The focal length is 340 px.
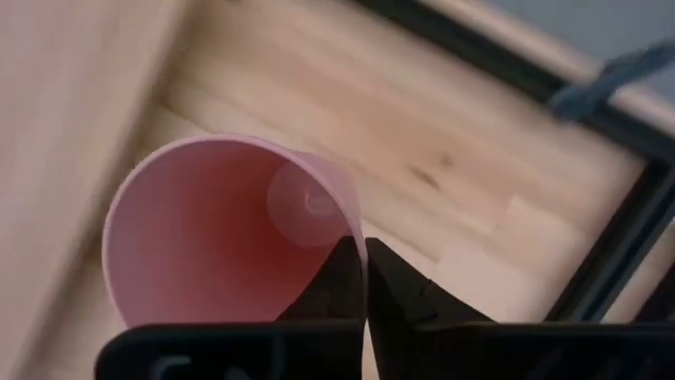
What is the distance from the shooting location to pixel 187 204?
131mm

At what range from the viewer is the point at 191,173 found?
12.3cm

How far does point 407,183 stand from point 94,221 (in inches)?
9.14

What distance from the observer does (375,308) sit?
3.36 inches

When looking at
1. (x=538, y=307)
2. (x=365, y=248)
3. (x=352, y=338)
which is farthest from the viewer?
(x=538, y=307)

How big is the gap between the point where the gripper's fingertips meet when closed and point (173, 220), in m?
0.07

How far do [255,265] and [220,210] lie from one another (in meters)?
0.03

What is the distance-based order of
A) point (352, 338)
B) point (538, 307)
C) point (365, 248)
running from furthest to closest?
point (538, 307)
point (365, 248)
point (352, 338)

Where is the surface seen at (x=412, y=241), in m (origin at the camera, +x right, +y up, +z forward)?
(0.060, -0.038, 0.267)

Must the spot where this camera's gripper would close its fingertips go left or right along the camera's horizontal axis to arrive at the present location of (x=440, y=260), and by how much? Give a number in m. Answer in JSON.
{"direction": "right", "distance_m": 0.071}

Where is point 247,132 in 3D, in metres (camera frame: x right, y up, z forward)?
(-0.069, 0.047, 0.268)

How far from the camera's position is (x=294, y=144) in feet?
0.87

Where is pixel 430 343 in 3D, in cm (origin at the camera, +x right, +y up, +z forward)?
(1.5, -2.4, 5.4)

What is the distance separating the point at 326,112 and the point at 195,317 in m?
0.18

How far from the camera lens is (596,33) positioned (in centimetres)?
25.1

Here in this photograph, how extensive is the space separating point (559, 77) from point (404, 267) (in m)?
0.24

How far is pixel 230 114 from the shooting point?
26.7 centimetres

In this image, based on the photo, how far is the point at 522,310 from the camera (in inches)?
10.46

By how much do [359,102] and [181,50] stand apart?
0.14 m

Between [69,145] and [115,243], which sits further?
[69,145]

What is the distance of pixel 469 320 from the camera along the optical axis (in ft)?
0.19

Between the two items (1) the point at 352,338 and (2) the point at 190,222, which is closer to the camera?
(1) the point at 352,338

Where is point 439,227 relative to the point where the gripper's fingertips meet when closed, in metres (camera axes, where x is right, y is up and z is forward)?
(0.070, -0.009, 0.156)

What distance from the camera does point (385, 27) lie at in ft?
0.84

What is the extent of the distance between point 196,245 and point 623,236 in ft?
0.94

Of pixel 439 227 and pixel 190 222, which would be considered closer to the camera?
pixel 190 222

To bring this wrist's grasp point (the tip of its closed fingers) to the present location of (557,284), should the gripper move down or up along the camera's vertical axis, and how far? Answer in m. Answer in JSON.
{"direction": "down", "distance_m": 0.053}
